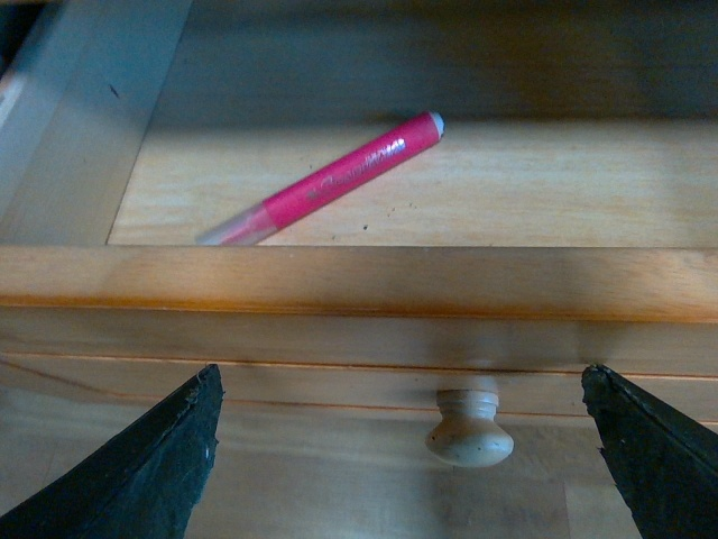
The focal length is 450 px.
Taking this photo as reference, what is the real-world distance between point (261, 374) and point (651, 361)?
0.093 metres

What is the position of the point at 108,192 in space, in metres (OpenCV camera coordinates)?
(-0.120, -0.039, 0.212)

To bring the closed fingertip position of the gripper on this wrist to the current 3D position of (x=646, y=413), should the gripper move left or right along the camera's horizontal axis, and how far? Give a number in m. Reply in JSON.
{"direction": "right", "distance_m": 0.043}

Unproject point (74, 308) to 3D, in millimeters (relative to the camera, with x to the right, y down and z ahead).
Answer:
(-54, 6, 84)

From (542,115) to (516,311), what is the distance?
0.180m

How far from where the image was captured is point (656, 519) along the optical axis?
0.079m

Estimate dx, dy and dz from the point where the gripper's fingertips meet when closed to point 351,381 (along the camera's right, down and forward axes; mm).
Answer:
(-10, 7, 24)

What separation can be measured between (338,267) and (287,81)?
0.657 ft

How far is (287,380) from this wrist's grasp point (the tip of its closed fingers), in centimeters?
3.8

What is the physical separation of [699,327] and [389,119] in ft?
0.585

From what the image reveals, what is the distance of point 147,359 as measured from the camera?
11.6 centimetres

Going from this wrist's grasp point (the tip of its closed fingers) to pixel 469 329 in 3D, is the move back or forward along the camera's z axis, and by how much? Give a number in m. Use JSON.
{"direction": "back", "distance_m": 0.020}

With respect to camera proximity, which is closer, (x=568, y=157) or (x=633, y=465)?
(x=633, y=465)

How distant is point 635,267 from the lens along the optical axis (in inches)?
3.06

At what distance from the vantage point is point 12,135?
0.157m

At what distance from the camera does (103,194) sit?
0.209 meters

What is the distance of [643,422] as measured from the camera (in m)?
0.079

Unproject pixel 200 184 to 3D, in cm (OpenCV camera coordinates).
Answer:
(-7.9, -4.5, 22.1)

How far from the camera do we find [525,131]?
216 millimetres

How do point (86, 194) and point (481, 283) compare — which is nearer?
point (481, 283)

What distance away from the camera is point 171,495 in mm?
79

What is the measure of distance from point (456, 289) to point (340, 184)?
13.3 cm

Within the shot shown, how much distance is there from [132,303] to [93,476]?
30 millimetres

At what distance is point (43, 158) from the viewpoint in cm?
17.1
